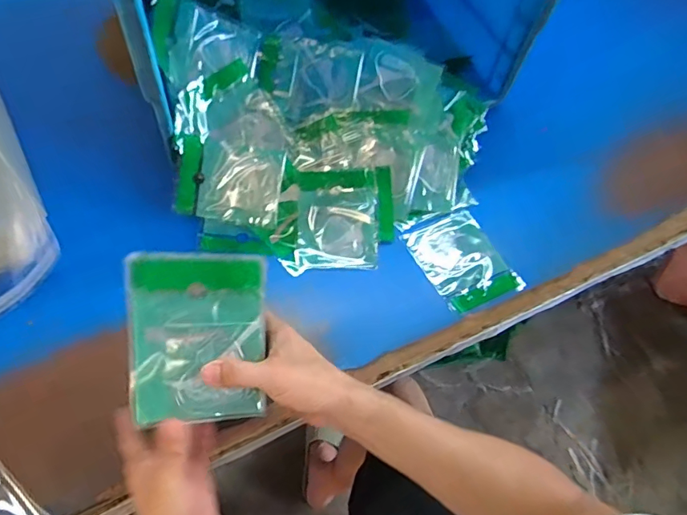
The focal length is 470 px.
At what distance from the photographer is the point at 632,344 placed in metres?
1.420

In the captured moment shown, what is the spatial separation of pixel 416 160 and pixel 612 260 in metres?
0.300

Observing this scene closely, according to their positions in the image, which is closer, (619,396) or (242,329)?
(242,329)

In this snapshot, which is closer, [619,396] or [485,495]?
[485,495]

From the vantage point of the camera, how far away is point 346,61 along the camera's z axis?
0.663 meters

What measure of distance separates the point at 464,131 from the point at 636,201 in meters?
0.760

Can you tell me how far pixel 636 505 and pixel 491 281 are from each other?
3.277 ft

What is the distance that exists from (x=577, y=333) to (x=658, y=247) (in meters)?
0.792

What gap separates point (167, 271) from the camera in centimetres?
36.6

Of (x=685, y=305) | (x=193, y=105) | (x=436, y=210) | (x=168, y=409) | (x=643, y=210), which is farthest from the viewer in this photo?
(x=685, y=305)

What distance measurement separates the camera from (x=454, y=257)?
0.631 m

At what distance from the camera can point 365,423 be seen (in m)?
0.400

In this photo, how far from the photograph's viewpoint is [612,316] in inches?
57.15

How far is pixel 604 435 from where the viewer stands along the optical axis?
1.252 metres

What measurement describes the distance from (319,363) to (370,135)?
0.352m

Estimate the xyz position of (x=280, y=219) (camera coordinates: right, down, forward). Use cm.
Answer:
(-8.4, -4.8, 62.2)

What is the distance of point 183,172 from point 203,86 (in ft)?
0.355

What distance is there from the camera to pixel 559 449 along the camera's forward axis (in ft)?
3.984

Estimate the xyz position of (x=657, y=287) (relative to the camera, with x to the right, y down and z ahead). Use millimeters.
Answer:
(961, 97, 1481)

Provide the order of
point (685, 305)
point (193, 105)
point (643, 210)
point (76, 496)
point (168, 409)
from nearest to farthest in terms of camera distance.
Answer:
point (168, 409), point (76, 496), point (193, 105), point (643, 210), point (685, 305)

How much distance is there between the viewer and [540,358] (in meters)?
1.357

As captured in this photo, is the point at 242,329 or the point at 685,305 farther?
the point at 685,305

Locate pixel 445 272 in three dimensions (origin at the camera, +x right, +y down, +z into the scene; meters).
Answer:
(0.130, 0.021, 0.611)
